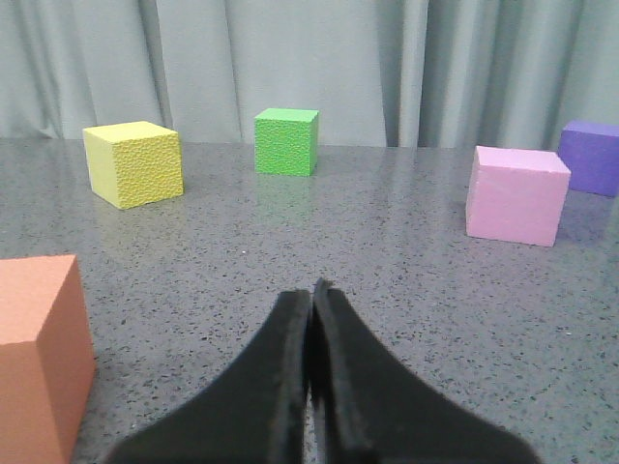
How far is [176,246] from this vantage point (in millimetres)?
350

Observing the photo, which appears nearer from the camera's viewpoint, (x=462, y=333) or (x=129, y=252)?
(x=462, y=333)

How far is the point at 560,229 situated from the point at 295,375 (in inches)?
14.90

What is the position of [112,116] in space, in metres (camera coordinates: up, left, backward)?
(0.122, 0.257, -0.620)

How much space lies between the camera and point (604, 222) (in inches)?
16.18

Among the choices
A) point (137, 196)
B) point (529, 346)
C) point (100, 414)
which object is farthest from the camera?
point (137, 196)

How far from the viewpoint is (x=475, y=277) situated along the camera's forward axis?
31.8cm

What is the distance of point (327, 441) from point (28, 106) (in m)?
0.68

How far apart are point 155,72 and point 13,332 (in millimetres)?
526

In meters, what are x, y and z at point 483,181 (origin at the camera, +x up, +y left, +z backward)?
(0.022, -0.131, -0.361)

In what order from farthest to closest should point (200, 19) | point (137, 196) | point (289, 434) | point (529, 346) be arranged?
point (200, 19) > point (137, 196) > point (529, 346) > point (289, 434)

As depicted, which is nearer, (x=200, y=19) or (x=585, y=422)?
(x=585, y=422)

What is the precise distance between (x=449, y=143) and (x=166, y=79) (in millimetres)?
384

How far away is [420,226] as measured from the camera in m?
0.40

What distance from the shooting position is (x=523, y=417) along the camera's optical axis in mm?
207

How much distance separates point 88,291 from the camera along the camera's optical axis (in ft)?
0.96

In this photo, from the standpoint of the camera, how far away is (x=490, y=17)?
0.61 metres

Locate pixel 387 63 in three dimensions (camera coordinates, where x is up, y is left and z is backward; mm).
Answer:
(191, -100, -616)

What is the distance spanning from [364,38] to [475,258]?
0.36 metres

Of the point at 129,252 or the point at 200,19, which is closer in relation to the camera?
the point at 129,252

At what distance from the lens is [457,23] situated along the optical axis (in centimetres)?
60.4

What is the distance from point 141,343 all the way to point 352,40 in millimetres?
468

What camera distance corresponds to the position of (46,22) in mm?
577
